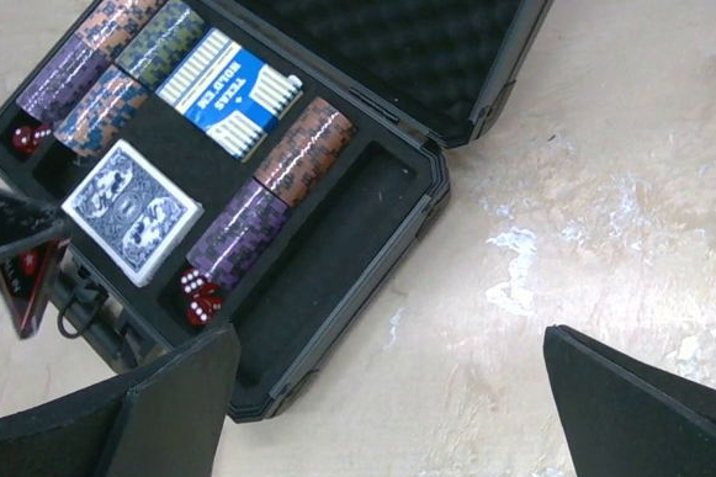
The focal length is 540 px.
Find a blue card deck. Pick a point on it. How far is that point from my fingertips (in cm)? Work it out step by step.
Where the fingertips would meet: pixel (390, 335), depth ≈ 14.6 cm
Blue card deck: pixel (130, 208), depth ≈ 37.0 cm
Ahead = object depth - fingertip depth = 37.0 - 14.6 = 22.4 cm
Right of the fingertips ≈ -18.5 cm
Down from the fingertips ≈ -3.2 cm
Distance = sqrt(ahead^2 + right^2 + down^2) = sqrt(22.4^2 + (-18.5)^2 + (-3.2)^2) = 29.2 cm
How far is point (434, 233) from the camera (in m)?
0.384
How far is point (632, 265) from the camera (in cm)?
35.2
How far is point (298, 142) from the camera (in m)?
0.345
